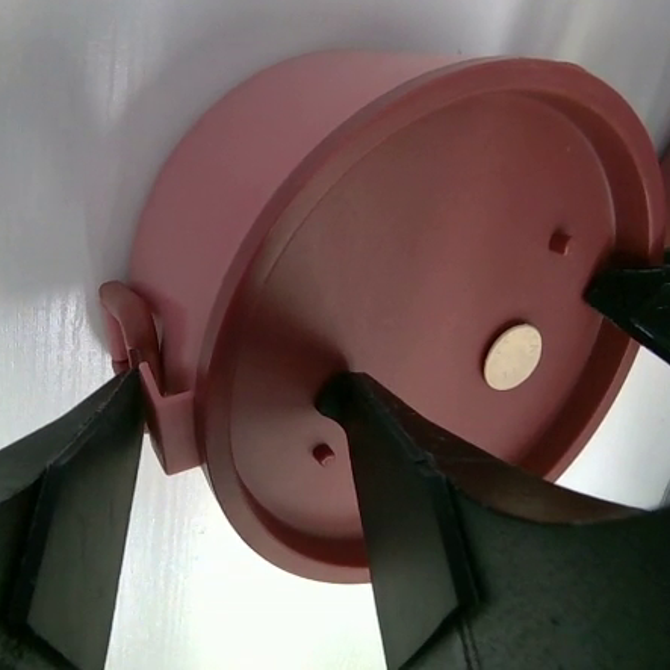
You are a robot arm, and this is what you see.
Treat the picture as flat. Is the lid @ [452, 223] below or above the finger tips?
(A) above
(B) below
(A)
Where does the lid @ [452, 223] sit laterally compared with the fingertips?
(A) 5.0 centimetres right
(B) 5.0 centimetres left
(A)
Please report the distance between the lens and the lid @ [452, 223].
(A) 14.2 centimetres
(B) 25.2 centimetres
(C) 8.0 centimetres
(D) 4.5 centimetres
(A)
